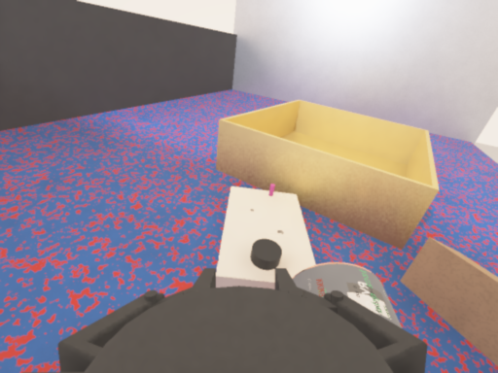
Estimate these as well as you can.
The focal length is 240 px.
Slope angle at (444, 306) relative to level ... 90°
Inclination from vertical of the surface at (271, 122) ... 0°
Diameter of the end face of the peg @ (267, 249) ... 29mm
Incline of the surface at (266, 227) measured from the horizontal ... 0°
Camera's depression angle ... 30°
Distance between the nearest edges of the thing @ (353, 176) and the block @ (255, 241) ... 8mm
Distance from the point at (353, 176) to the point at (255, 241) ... 157mm
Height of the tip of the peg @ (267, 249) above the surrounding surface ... 12mm
